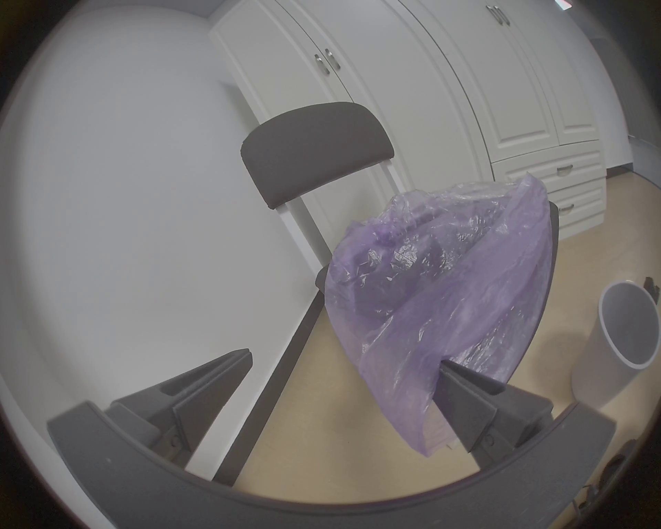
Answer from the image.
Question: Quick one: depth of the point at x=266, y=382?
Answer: 0.612 m

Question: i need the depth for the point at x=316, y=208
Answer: 0.801 m

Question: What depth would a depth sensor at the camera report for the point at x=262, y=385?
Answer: 0.592 m

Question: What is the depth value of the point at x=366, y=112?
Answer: 0.399 m

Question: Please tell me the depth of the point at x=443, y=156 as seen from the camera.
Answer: 0.526 m

